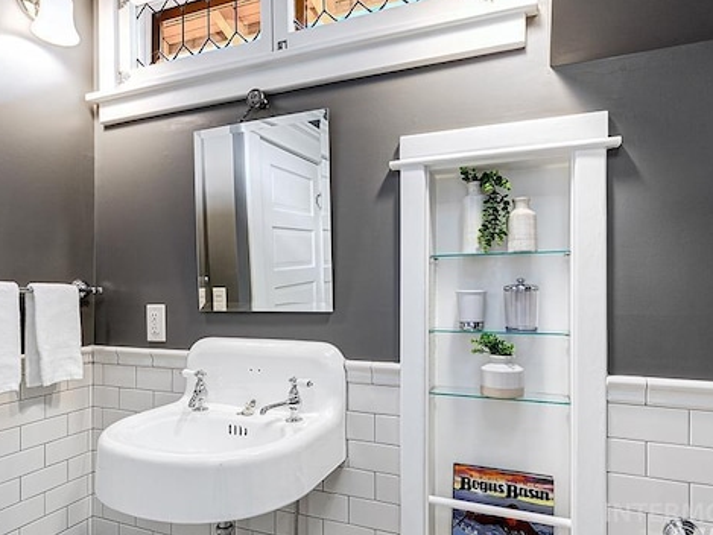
3 feet: is the window sill farther than that from the camera?
(A) No (B) Yes
-> (B)
Tell me the distance from the viewpoint to the white ceramic bottle near (472,218).
(A) 2 feet (B) 4 feet (C) 1 foot (D) 7 feet
-> (B)
the point at (669,326) or the point at (233,347) nearer to camera
(A) the point at (233,347) (B) the point at (669,326)
-> (B)
Quick check: how far is the white ceramic bottle near (472,218) from the point at (233,347)?
(A) 2 feet (B) 4 feet
-> (A)
How much distance separates the camera from the book on shelf near (503,531)? Round it.
-> 4 feet
how far away is the window sill near (315,63) from the book on shelf near (503,531)
(A) 7 feet (B) 2 feet (C) 4 feet
-> (C)
